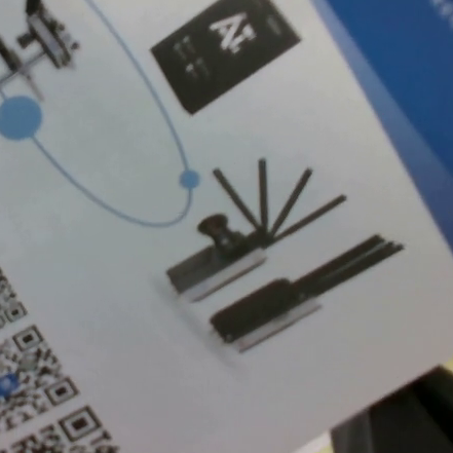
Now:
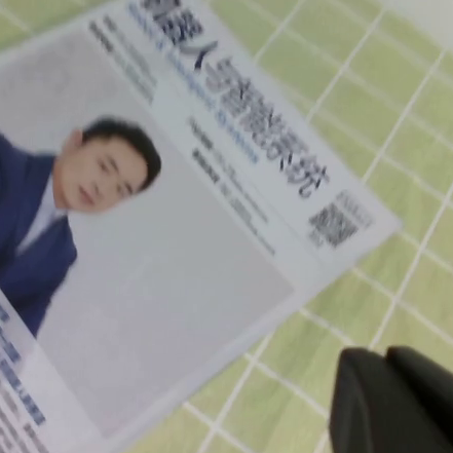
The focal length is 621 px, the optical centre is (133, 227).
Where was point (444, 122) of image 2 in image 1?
out of view
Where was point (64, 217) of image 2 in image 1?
out of view
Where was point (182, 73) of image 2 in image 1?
out of view
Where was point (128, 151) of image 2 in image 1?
out of view
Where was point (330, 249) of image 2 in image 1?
out of view
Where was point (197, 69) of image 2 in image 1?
out of view
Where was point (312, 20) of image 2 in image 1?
out of view
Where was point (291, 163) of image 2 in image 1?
out of view
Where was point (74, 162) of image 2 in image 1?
out of view
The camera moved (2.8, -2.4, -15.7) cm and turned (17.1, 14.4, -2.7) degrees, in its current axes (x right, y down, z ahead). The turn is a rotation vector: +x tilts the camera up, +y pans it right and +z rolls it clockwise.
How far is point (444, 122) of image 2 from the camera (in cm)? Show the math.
In image 1: out of view, so can't triangulate
Estimated depth ≈ 40.3 cm
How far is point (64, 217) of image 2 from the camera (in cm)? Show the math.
In image 1: out of view, so can't triangulate
Estimated depth ≈ 32.7 cm
